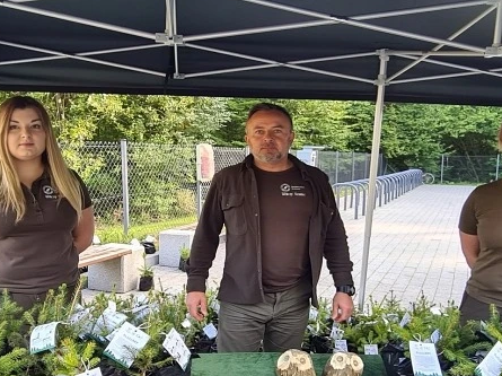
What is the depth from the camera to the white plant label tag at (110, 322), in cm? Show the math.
Edge pixels: (95, 334), (119, 312)
Physical size across the line of sight ≈ 8.3 cm
Apparent size = √((119 − 95)² + (334 − 312)²) = 33 px
Focal length ≈ 580 px
Depth = focal length × physical size / apparent size = 580 × 8.3 / 33 = 145.9 cm
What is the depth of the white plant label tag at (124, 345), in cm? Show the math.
Edge pixels: (137, 327), (114, 360)
Physical size across the line of sight ≈ 9.6 cm
Apparent size = √((137 − 114)² + (360 − 327)²) = 40 px
Depth = focal length × physical size / apparent size = 580 × 9.6 / 40 = 139.2 cm
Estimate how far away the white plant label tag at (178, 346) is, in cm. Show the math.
Edge pixels: (166, 334), (189, 361)
Physical size across the line of sight ≈ 8.9 cm
Apparent size = √((189 − 166)² + (361 − 334)²) = 35 px
Depth = focal length × physical size / apparent size = 580 × 8.9 / 35 = 147.5 cm
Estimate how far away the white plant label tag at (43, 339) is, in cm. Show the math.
Edge pixels: (43, 324), (43, 352)
Physical size across the line of sight ≈ 6.5 cm
Apparent size = 352 − 324 = 28 px
Depth = focal length × physical size / apparent size = 580 × 6.5 / 28 = 134.6 cm
